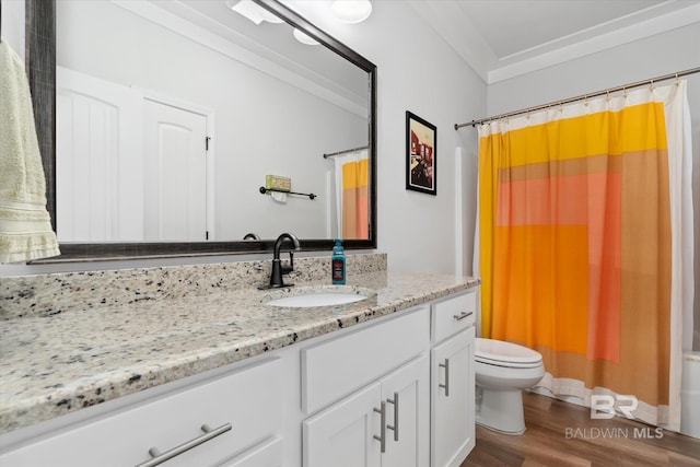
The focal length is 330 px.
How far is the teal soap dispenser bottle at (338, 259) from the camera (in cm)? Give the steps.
Opposite edges: (339, 238), (339, 285)
Actual size: about 18.6 cm
Apparent size = 285 - 238 = 47 px
Depth = focal length * actual size / apparent size = 330 * 18.6 / 47 = 130.6 cm
